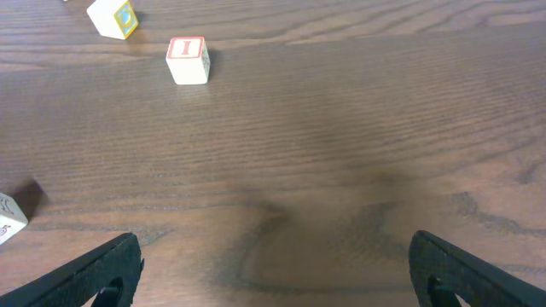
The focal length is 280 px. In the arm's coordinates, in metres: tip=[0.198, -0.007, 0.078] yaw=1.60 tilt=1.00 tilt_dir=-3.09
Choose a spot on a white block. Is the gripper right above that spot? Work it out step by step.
White block: pixel (188, 60)
Where the gripper would land: (274, 287)
Error right in the picture ≈ -0.073 m
Error up in the picture ≈ 0.169 m
Picture right, in the arm's axes = (cos(yaw), sin(yaw)) = (cos(1.60), sin(1.60)) = (-0.029, 1.000)
Picture up, in the arm's axes = (-sin(yaw), cos(yaw)) = (-1.000, -0.029)
Move = error right × picture right + error up × picture up = -0.073 × (-0.029, 1.000) + 0.169 × (-1.000, -0.029) = (-0.167, -0.078) m
Goal = tip + move = (0.198, -0.007) + (-0.167, -0.078) = (0.031, -0.085) m
Length of the move = √((-0.167)² + (-0.078)²) = 0.184 m
Lined up (within 0.02 m)? 0.184 ≥ 0.02, so no
